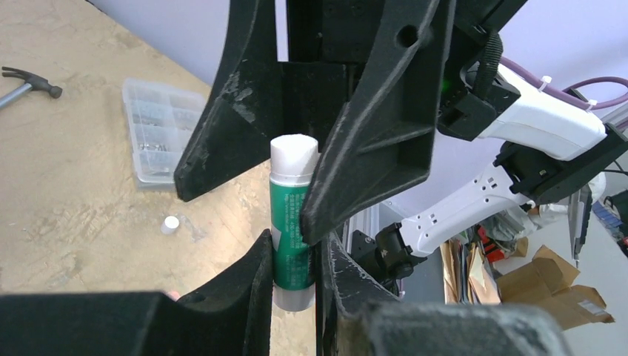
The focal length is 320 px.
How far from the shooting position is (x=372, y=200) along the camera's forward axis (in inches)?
5.22

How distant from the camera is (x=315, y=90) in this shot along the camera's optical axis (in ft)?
0.559

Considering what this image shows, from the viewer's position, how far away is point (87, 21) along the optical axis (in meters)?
0.602

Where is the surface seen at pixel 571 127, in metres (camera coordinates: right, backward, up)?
(0.275, -0.342, 0.057)

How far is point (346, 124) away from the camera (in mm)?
112

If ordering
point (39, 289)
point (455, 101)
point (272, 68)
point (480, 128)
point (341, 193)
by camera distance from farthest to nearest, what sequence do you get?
point (39, 289)
point (480, 128)
point (455, 101)
point (272, 68)
point (341, 193)

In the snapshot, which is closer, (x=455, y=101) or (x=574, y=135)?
(x=455, y=101)

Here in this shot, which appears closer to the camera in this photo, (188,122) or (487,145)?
(188,122)

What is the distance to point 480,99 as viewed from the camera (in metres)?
0.247

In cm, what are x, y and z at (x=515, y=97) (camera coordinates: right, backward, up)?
(17.3, -27.7, 7.3)

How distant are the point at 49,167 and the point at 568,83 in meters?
0.906

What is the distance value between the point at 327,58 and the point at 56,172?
17.03 inches

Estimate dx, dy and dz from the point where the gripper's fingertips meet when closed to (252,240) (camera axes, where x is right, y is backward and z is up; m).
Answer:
(-0.106, -0.396, -0.078)

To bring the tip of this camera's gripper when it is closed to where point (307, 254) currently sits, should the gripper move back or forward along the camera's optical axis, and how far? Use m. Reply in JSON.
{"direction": "back", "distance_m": 0.028}

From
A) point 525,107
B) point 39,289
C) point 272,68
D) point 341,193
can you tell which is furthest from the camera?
point 39,289

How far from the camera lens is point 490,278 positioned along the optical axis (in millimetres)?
958

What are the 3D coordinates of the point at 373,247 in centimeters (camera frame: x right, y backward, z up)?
(12.3, -71.7, -15.0)

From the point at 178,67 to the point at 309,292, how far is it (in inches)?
27.56

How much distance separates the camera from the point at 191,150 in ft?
0.431

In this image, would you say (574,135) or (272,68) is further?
(574,135)

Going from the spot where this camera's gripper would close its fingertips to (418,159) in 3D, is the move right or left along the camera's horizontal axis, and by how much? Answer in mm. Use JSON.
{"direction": "right", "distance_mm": 56}

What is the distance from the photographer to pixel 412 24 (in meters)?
0.114

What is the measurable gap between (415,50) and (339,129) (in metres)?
0.041

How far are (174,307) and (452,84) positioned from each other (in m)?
0.248

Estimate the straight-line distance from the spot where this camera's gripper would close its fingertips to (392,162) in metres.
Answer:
0.054

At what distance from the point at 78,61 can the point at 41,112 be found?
5.53 inches

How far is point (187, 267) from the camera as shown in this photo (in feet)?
1.472
